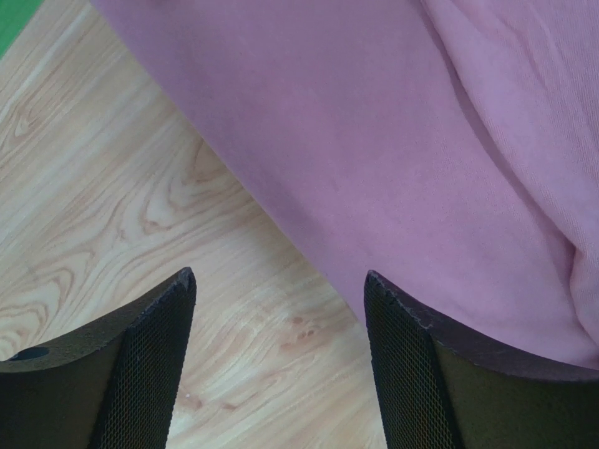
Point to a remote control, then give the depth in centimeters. I don't see the remote control anywhere in the frame.
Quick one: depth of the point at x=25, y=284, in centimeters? 20.9 cm.
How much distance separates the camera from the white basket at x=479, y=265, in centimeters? I can't answer that: there isn't a white basket in the photo.
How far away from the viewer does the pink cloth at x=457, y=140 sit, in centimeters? 18.6 cm.
